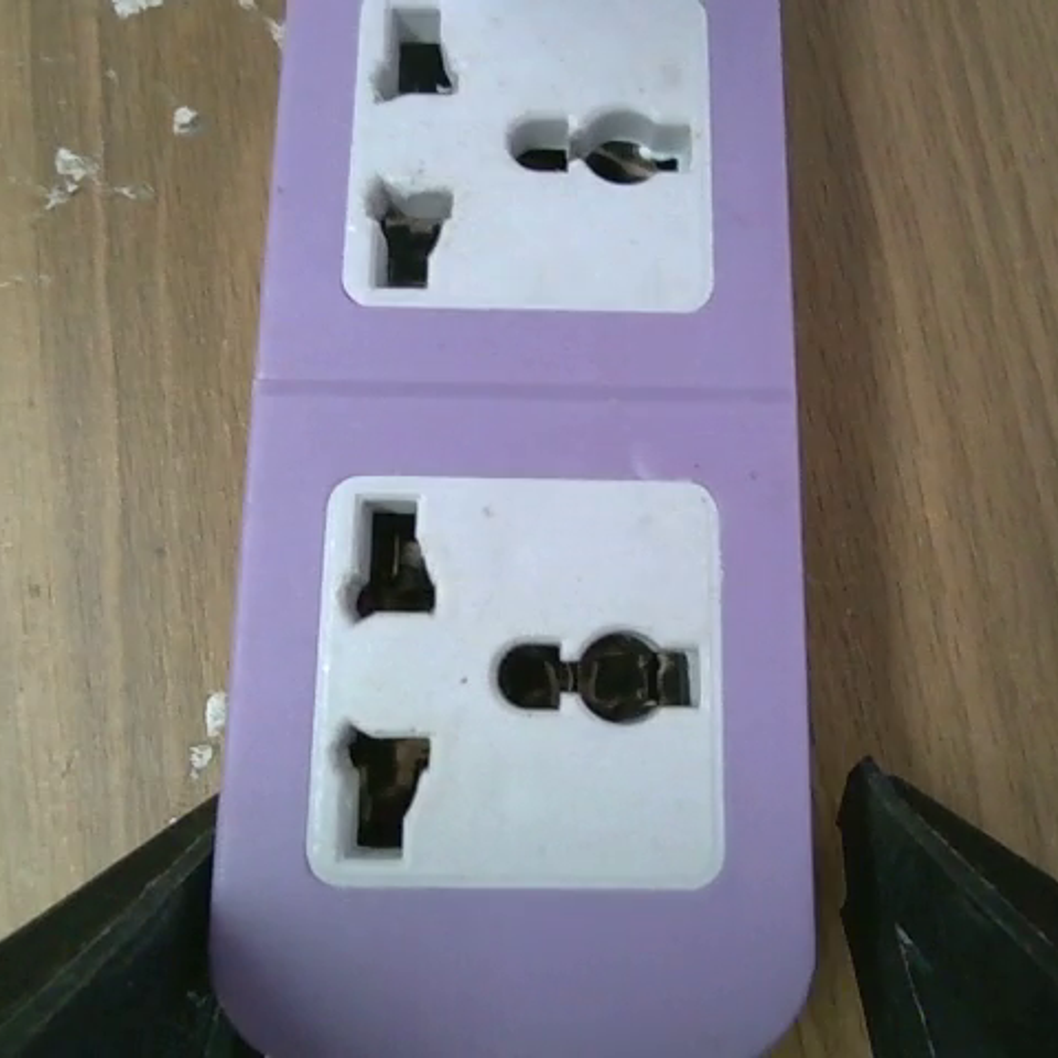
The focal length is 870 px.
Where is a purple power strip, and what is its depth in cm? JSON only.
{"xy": [355, 970], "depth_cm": 6.8}
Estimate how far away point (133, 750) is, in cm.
10.0
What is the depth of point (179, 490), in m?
0.105
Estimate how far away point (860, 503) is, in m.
0.107
